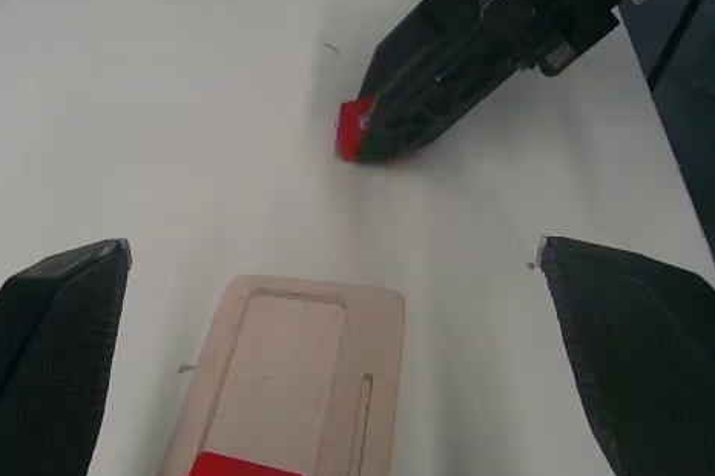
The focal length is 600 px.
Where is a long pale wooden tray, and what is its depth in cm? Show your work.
Position in the image: (295, 384)
Endpoints: (180, 420), (392, 442)
Size in pixels = sqrt((392 - 180)**2 + (442 - 420)**2) = 213 px
Actual size ~ 6.0 cm
Distance from the camera = focal length * actual size / size in pixels = 600 * 6.0 / 213 = 16.9 cm
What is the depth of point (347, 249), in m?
0.216
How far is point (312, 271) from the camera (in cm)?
21.1
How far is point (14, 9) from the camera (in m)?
0.410
